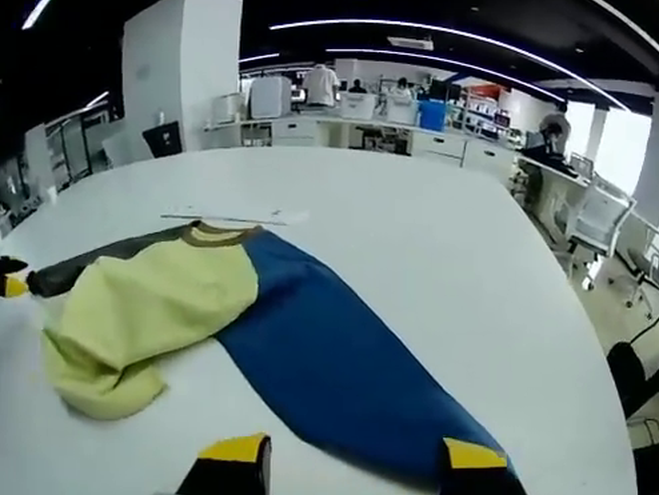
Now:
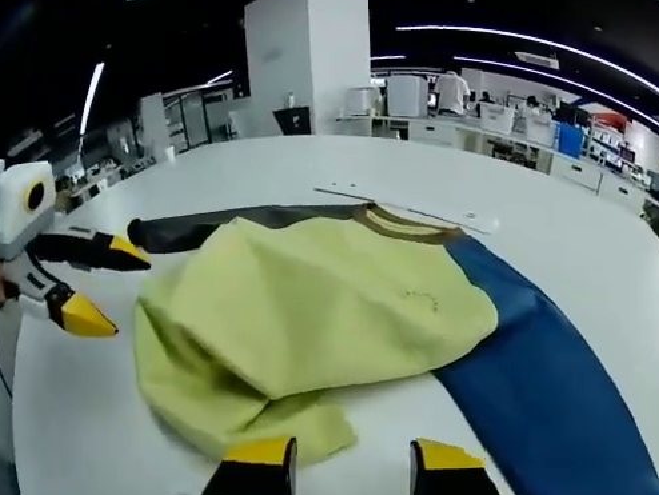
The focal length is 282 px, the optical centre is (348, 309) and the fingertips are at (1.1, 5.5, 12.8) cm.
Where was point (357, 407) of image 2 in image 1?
[168, 366]
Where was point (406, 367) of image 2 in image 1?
[193, 336]
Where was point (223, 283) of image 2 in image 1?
[89, 307]
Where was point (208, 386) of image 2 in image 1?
[91, 373]
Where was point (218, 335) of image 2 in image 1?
[89, 337]
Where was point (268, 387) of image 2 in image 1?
[117, 362]
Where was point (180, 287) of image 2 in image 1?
[65, 315]
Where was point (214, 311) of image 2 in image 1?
[86, 324]
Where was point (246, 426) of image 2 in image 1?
[108, 390]
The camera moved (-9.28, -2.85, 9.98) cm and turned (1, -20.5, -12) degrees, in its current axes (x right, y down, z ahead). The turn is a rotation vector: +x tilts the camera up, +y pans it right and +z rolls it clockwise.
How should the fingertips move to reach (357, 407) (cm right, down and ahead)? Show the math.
Same point in image 1: (168, 366)
Lens distortion: too large to triangulate
Depth ≈ 15.8 cm
Right of the camera ≈ 0.5 cm
Down from the camera ≈ 5.7 cm
Offset = (right, down, depth) - fingertips = (0.5, 5.7, 15.8) - (1.1, 5.5, 12.8) = (-0.6, 0.2, 3.0) cm
Would closing now pinch that exact spot? no
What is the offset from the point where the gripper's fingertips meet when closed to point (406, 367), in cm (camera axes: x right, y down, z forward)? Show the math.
Same point in image 1: (193, 336)
Lens distortion: too large to triangulate
Depth ≈ 16.6 cm
Right of the camera = (x - centre x) * depth / focal length = (406 - 348) * 16.6 / 282 = 3.4 cm
Down from the camera = (y - centre y) * depth / focal length = (367 - 309) * 16.6 / 282 = 3.4 cm
Offset = (right, down, depth) - fingertips = (3.4, 3.4, 16.6) - (1.1, 5.5, 12.8) = (2.3, -2.1, 3.8) cm
Would closing now pinch that exact spot? no
